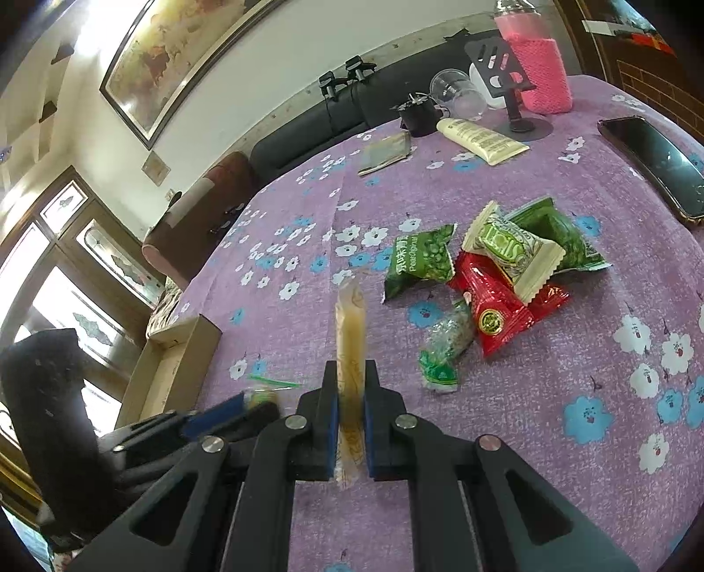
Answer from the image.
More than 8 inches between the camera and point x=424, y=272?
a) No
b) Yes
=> a) No
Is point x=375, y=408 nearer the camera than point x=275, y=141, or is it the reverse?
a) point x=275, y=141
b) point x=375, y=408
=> b) point x=375, y=408
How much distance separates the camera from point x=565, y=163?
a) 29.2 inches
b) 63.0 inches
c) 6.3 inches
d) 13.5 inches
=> c) 6.3 inches
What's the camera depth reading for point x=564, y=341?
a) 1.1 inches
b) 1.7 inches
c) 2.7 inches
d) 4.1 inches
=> d) 4.1 inches
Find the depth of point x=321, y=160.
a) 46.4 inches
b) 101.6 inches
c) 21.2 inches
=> c) 21.2 inches
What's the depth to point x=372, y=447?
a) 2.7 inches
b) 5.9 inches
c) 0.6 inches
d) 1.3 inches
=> a) 2.7 inches
